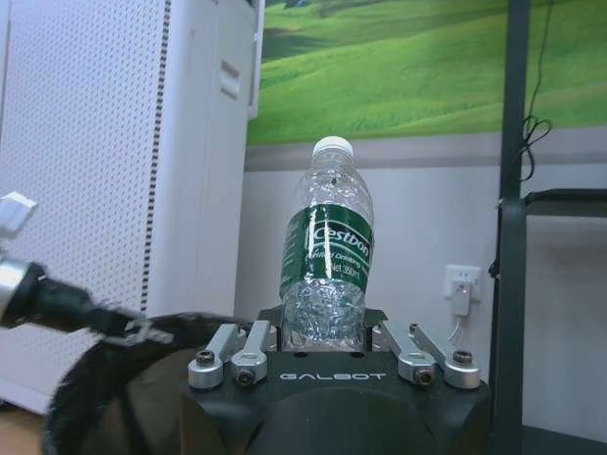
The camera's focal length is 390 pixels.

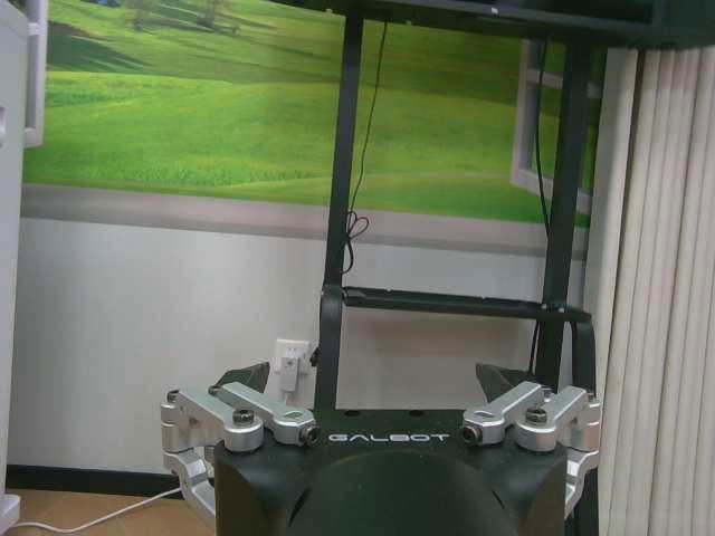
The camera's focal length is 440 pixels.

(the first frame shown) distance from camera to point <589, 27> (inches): 35.2
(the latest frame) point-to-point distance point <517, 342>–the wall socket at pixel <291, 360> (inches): 22.9
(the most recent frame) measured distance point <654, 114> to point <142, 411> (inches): 55.5
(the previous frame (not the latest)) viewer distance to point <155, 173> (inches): 29.1
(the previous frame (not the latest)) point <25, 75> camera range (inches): 36.2
